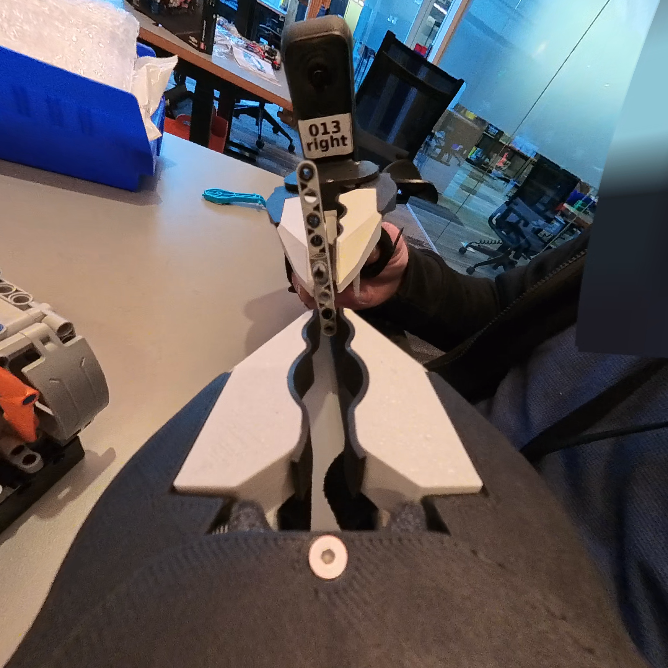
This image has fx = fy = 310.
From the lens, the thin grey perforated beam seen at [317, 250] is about 123 mm away.
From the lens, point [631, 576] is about 182 mm away.
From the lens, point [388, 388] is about 88 mm away.
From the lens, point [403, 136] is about 1732 mm away.
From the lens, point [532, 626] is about 41 mm away.
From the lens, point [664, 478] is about 188 mm away.
